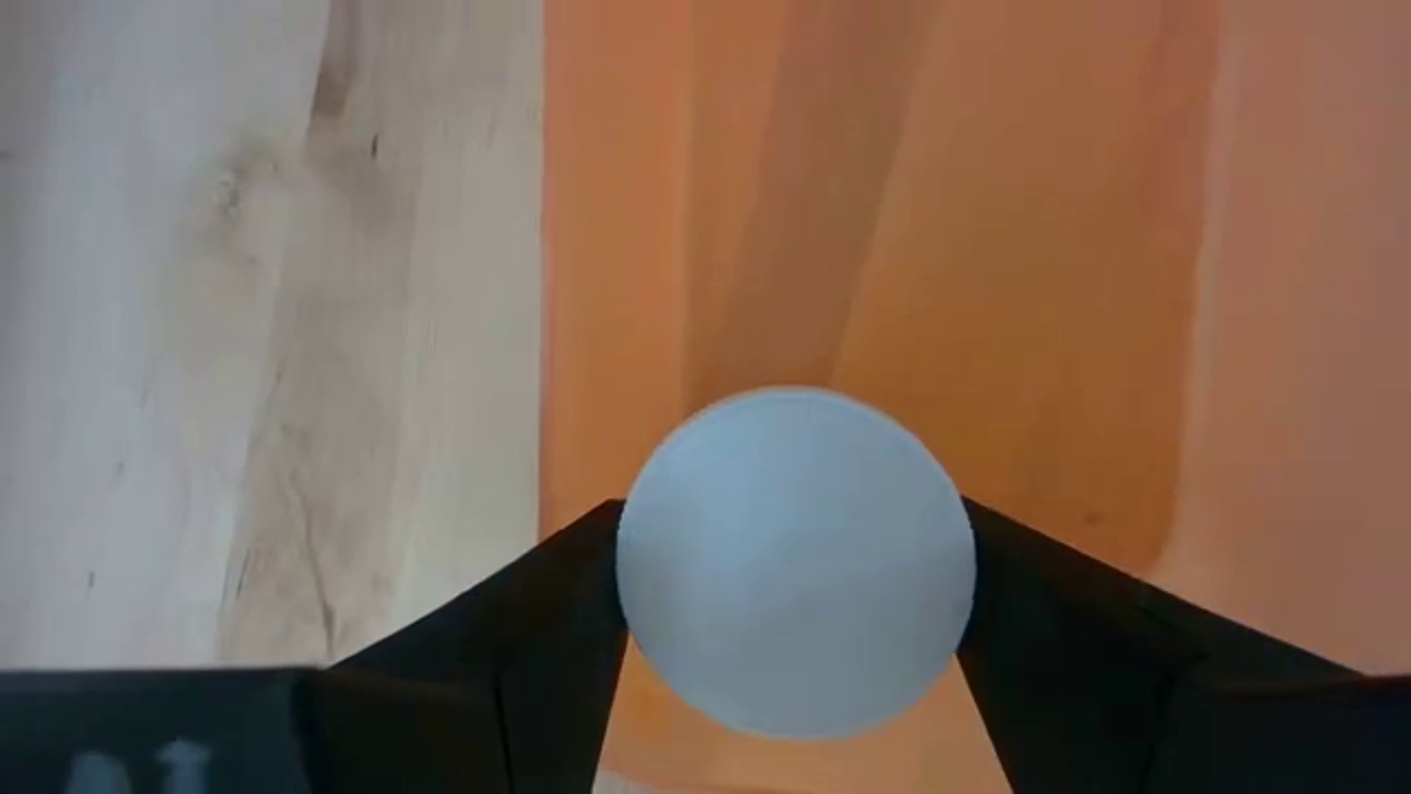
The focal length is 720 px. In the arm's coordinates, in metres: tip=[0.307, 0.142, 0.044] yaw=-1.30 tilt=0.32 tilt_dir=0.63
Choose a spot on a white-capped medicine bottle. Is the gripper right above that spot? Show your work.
White-capped medicine bottle: at (796, 559)
Spot straight below the gripper: (778, 528)
Offset right in the picture ≈ 0.003 m
Offset up in the picture ≈ 0.001 m
Picture right, in the arm's axes = (cos(yaw), sin(yaw)) = (cos(-1.30), sin(-1.30)) = (0.267, -0.964)
Picture up, in the arm's axes = (-sin(yaw), cos(yaw)) = (0.964, 0.267)
Move = offset right * picture right + offset up * picture up = 0.003 * (0.267, -0.964) + 0.001 * (0.964, 0.267) = (0.002, -0.003) m
Goal = tip + move = (0.307, 0.142) + (0.002, -0.003) = (0.309, 0.139) m
Distance to move = sqrt(0.002^2 + (-0.003)^2) = 0.004 m
Lined up (within 0.02 m)? 0.004 < 0.02, so yes
